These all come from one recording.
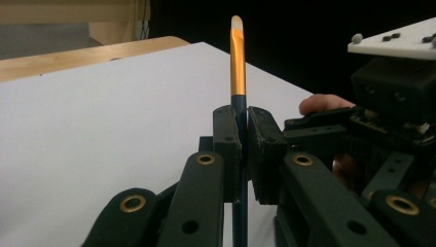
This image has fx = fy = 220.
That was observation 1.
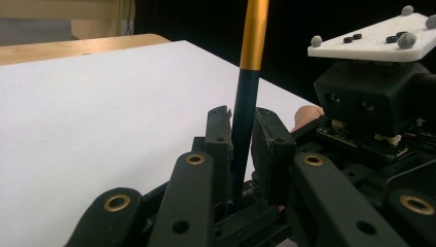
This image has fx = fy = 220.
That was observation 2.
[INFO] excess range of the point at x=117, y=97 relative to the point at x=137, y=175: 0.089m
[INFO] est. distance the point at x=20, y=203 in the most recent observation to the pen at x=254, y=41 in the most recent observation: 0.199m
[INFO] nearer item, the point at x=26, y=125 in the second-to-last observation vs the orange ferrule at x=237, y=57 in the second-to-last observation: the orange ferrule at x=237, y=57 in the second-to-last observation
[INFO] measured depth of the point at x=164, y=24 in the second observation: 1.302m
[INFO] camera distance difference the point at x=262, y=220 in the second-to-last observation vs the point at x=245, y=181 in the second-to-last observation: 0.121m
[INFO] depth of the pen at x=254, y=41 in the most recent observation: 0.088m
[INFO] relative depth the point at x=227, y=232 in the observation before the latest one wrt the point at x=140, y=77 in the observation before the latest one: -0.174m
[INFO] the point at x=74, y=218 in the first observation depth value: 0.176m
